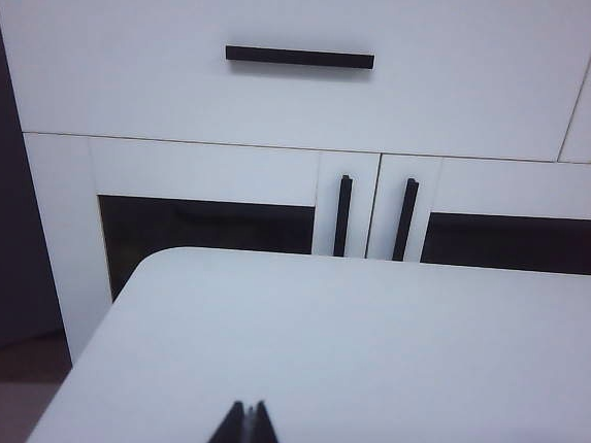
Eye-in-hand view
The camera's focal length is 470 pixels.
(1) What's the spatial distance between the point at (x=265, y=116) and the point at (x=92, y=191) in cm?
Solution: 22.3 cm
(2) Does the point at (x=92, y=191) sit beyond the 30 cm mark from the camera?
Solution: Yes
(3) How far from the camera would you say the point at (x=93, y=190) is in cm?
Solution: 55.3 cm
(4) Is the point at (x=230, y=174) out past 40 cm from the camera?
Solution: Yes
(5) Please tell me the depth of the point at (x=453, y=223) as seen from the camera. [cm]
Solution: 57.8 cm
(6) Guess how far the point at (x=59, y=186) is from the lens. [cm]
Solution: 55.1 cm
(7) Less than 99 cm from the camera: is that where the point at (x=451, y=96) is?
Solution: Yes
